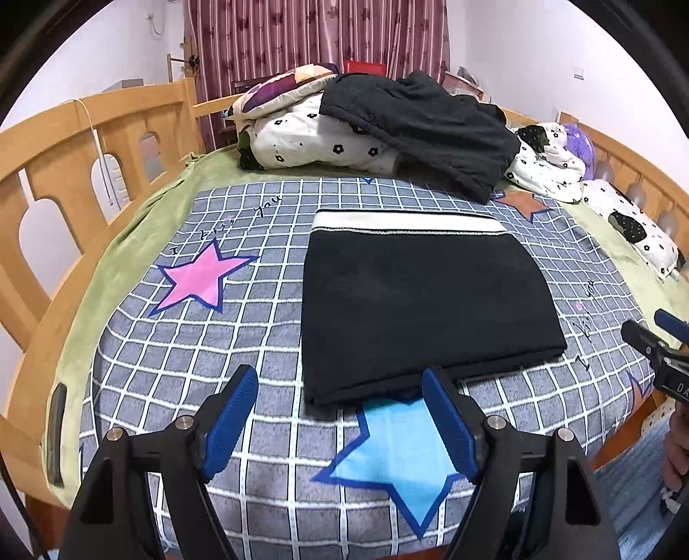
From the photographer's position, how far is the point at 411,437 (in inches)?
8.03

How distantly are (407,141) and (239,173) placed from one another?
0.504 metres

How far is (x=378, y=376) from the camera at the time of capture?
21.3 centimetres

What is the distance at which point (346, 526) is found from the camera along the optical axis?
150mm

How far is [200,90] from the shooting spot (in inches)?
60.80

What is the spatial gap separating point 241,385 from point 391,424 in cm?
16.5

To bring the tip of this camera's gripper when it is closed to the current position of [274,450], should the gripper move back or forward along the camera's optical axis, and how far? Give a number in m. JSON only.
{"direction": "forward", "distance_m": 0.063}

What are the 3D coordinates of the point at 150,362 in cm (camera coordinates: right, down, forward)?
(-23.0, 7.7, 25.5)

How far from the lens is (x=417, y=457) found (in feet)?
0.623

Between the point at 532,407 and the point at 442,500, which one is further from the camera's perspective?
the point at 532,407

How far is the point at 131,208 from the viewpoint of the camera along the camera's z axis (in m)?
0.507

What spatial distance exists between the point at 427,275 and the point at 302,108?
1.974 feet

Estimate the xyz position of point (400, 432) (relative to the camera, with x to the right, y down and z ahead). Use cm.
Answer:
(5.4, 11.7, 20.8)

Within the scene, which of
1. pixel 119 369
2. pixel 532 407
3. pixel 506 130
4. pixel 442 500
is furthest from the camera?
pixel 506 130

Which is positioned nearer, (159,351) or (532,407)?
(532,407)

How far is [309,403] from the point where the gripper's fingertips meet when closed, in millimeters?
119

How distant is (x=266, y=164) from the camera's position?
67.3cm

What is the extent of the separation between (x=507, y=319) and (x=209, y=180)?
818 mm

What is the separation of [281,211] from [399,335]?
0.369 metres

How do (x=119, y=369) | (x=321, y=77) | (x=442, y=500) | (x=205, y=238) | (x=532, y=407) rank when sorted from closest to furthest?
(x=442, y=500)
(x=532, y=407)
(x=119, y=369)
(x=205, y=238)
(x=321, y=77)

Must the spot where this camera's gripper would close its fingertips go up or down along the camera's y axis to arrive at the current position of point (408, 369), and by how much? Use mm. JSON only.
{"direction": "down", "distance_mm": 26}

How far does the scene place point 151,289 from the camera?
13.56 inches

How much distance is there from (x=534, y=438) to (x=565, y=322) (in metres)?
0.354

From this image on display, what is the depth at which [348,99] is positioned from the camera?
500mm

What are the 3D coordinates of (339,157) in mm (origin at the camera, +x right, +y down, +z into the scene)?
(-1, -361, 609)

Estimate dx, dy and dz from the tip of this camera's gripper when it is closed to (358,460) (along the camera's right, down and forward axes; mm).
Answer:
(16, 99, 59)

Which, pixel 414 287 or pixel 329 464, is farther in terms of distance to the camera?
pixel 414 287
